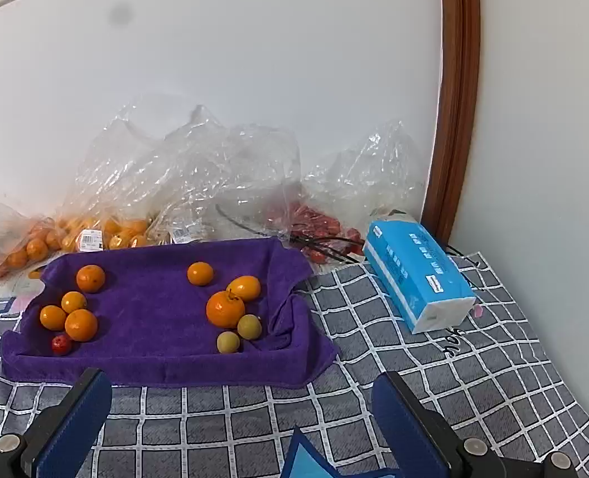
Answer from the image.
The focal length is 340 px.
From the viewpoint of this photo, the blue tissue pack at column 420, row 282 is 37.8 cm away.
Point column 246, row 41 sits 48.8 cm from the camera.
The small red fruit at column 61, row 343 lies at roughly 31.5 cm from the camera.
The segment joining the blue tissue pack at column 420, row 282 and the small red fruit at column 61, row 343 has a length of 42.2 cm.
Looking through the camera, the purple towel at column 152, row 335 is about 36.4 cm away.
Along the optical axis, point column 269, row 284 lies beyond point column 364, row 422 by 15.1 cm.
